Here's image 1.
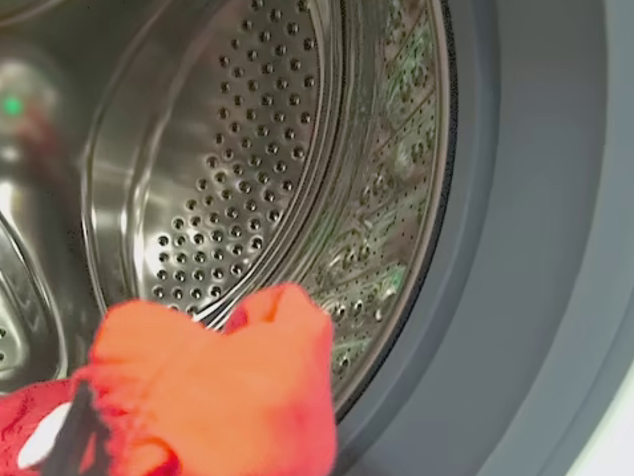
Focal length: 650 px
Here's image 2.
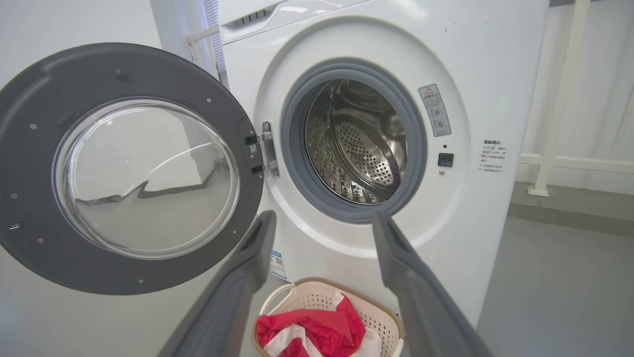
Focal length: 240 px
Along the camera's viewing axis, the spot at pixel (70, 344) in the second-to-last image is 43.3 centimeters out.
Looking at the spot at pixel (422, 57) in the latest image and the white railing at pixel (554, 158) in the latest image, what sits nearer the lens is the spot at pixel (422, 57) in the latest image.
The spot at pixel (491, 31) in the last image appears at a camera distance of 28.0 centimeters.
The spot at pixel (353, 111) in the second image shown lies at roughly 75.9 centimeters from the camera.
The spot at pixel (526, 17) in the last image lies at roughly 25.8 centimeters from the camera.
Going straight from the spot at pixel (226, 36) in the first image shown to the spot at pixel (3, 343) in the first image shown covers 26.0 centimeters.
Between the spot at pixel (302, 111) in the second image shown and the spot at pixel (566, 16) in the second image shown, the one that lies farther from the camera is the spot at pixel (566, 16) in the second image shown.
